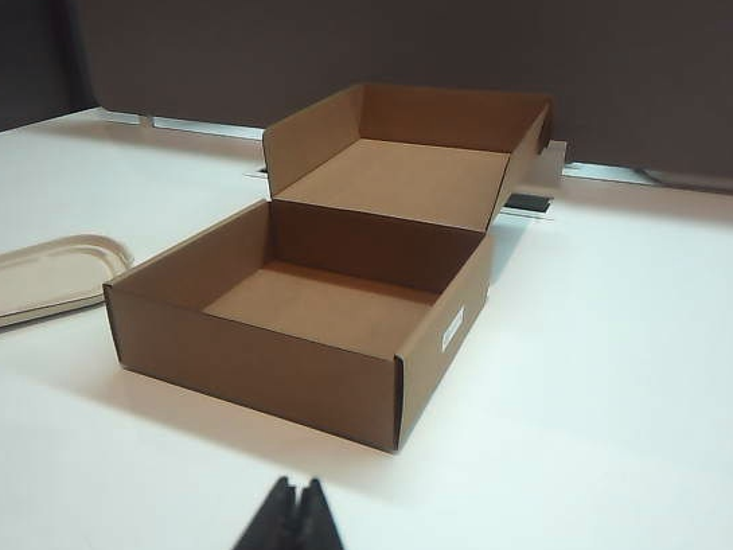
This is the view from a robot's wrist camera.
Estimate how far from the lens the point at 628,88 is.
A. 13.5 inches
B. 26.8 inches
B.
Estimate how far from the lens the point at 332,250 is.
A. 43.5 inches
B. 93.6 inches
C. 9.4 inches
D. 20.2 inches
D.
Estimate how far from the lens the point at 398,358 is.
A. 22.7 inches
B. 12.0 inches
B.
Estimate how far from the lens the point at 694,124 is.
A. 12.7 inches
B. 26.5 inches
B.
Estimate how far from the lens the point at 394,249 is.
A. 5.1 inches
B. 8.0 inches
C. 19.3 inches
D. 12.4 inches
C.
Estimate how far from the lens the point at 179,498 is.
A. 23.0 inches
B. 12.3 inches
B.
